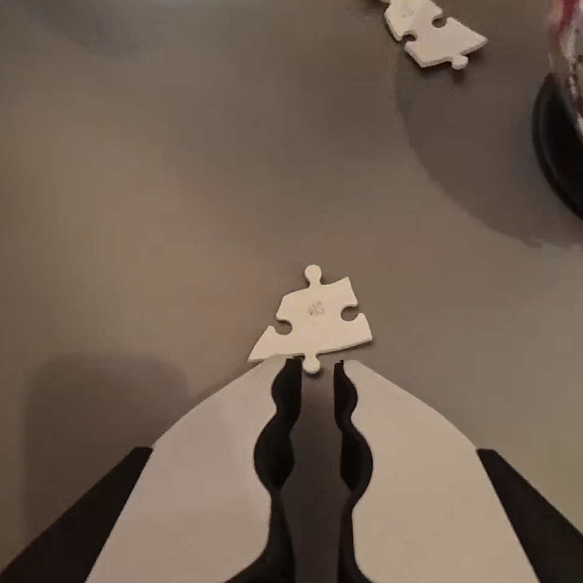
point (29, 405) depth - 15.8 cm
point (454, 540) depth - 6.7 cm
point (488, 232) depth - 17.5 cm
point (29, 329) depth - 16.9 cm
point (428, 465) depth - 8.3 cm
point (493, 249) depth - 17.2 cm
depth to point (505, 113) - 19.5 cm
